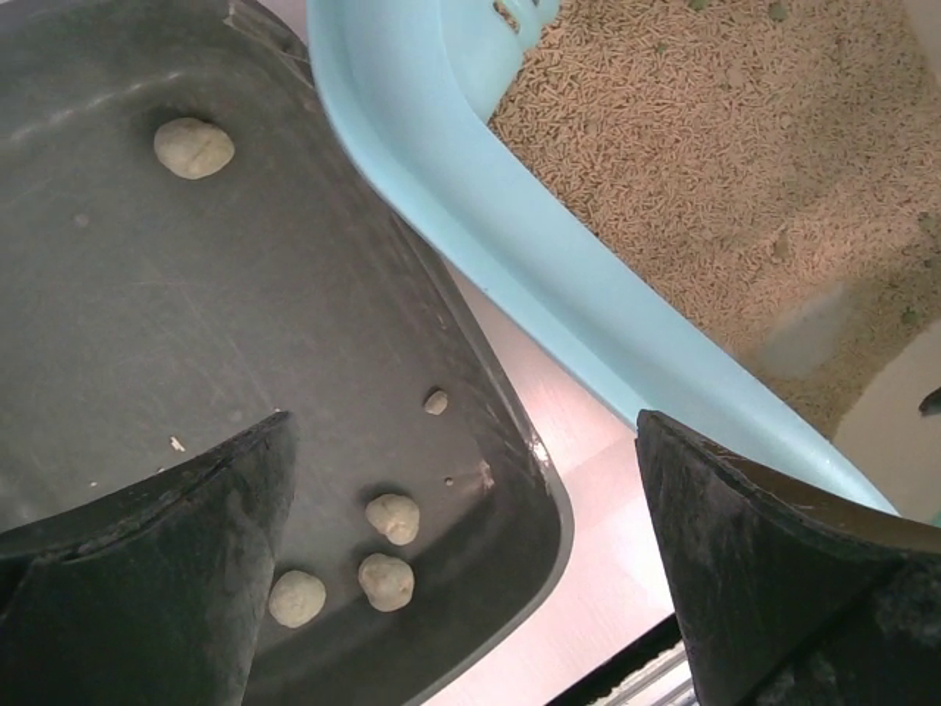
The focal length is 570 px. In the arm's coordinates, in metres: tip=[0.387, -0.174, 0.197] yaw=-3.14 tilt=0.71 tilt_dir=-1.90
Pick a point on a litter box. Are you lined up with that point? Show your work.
Litter box: pixel (413, 74)
Spot straight below the gripper: (384, 322)
Gap right in the picture ~ 0.000 m
Gap up in the picture ~ 0.100 m
Picture right, in the arm's axes = (cos(yaw), sin(yaw)) = (cos(-3.14), sin(-3.14)) = (-1.000, -0.002)
Picture up, in the arm's axes = (-sin(yaw), cos(yaw)) = (0.002, -1.000)
Move = gap right * picture right + gap up * picture up = 0.000 * (-1.000, -0.002) + 0.100 * (0.002, -1.000) = (0.000, -0.100) m
Goal = tip + move = (0.387, -0.174) + (0.000, -0.100) = (0.387, -0.274) m
Distance to move = sqrt(0.000**2 + (-0.100)**2) = 0.100 m
Lined up (within 0.02 m)? 0.100 >= 0.02, so no
